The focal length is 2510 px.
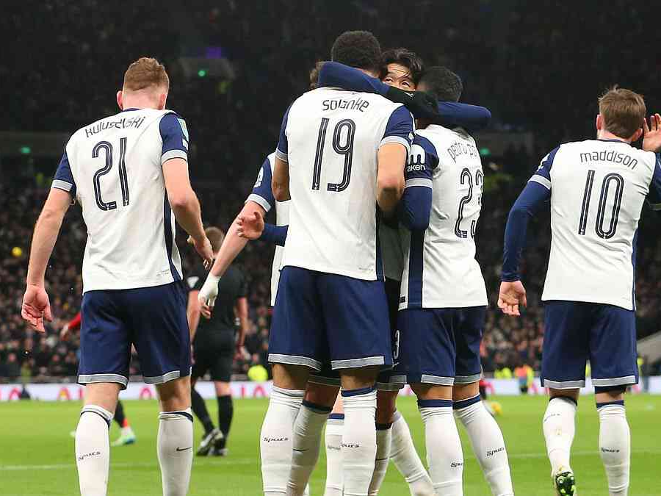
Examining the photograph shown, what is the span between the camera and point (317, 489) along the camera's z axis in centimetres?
1949

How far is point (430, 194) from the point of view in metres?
12.8

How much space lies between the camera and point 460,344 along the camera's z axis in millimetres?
14040

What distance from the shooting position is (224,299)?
2626 cm

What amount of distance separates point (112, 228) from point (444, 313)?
6.00ft

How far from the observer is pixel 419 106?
13176mm

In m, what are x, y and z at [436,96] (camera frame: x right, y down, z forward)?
(0.60, -0.86, 14.19)

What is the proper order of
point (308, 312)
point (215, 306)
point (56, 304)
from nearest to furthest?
point (308, 312)
point (215, 306)
point (56, 304)

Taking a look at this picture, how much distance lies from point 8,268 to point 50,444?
42.1m

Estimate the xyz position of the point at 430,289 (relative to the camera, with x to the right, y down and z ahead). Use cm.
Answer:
(53, 22, 1337)

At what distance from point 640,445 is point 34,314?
16016 millimetres

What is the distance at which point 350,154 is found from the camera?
12515mm

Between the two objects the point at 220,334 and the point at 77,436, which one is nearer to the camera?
the point at 77,436

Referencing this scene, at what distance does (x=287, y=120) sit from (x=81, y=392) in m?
48.7

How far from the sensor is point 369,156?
12506 mm

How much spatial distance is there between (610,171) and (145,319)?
3.29m

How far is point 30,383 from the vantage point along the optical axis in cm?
6105

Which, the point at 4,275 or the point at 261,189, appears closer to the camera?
the point at 261,189

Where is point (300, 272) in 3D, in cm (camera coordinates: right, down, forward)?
(-15, 12, 1249)

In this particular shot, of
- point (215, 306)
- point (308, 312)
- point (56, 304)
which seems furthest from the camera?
point (56, 304)

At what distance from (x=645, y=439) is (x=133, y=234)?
61.0 ft

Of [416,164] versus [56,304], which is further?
[56,304]

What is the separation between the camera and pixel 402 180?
12.3 meters
